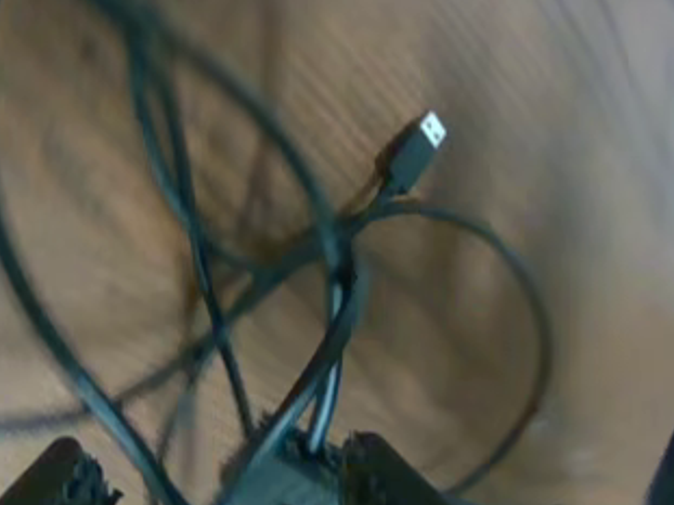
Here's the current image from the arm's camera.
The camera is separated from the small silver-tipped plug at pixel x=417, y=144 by 0.302 metres.
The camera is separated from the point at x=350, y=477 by 0.084 metres.
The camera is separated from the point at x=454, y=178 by 0.325 metres.
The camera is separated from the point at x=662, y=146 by 0.434 metres.
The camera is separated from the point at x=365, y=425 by 0.319 metres.
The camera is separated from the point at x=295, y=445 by 0.166 metres.
